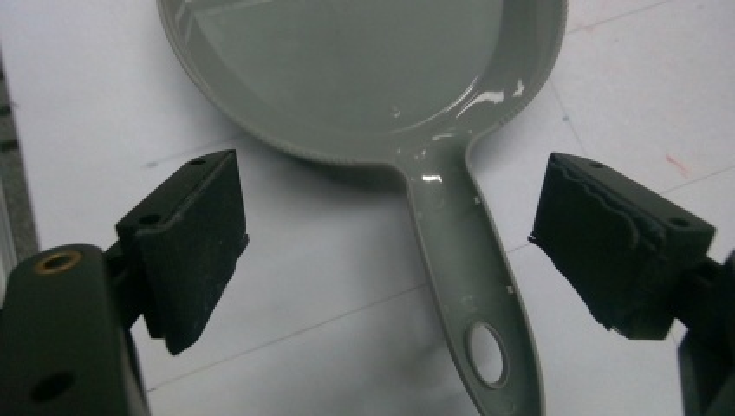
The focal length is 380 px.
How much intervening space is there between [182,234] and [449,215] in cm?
10.5

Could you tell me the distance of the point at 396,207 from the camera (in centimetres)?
16.7

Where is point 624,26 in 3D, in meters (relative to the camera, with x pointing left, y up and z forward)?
(-0.131, 0.091, 0.188)

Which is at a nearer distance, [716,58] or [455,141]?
[455,141]

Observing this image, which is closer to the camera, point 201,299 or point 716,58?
point 201,299

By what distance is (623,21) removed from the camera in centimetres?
18.8

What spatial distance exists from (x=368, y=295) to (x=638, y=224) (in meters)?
0.107

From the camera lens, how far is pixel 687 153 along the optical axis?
0.177 meters

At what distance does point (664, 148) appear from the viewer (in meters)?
0.177

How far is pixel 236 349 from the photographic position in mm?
151

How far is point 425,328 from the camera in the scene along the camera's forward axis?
0.157m

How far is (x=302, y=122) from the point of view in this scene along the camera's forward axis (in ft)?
0.566

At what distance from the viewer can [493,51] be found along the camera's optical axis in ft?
0.607

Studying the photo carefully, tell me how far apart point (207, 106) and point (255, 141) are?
28 mm

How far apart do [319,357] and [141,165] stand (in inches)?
4.46

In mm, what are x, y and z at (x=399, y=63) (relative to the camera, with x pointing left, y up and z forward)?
(-16, 70, 181)

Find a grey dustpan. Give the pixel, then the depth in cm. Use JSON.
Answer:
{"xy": [364, 78], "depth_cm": 17.9}
